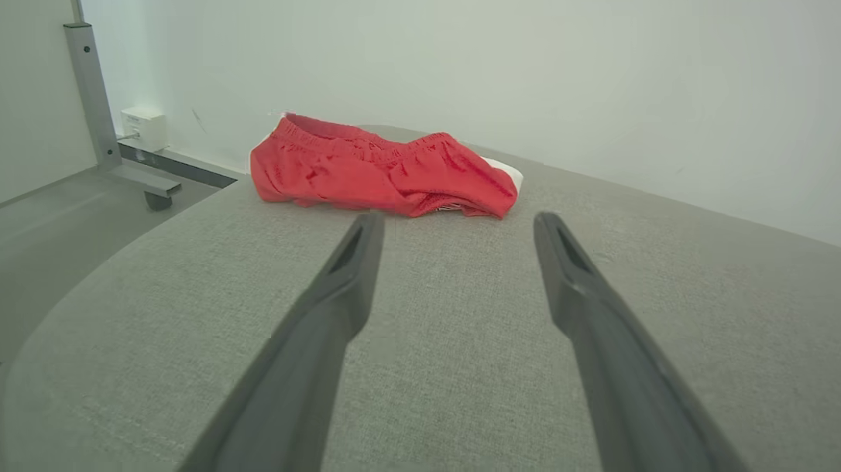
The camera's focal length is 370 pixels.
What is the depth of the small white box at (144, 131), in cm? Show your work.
True size ≈ 10.2 cm
Opposite edges: (143, 107), (146, 150)
Apparent size = √((146 - 143)² + (150 - 107)²) = 43 px
Distance from the camera = focal length × true size / apparent size = 370 × 10.2 / 43 = 87.8 cm
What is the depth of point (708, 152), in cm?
66.0
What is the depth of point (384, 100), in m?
0.753
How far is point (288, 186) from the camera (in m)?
0.344
